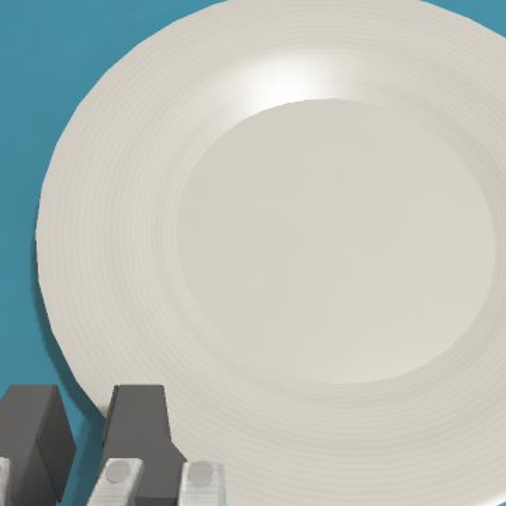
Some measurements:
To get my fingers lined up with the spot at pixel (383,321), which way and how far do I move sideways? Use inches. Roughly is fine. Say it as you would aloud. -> right three inches
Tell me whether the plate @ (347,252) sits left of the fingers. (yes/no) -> no
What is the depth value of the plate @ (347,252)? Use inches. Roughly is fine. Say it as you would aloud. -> seven inches
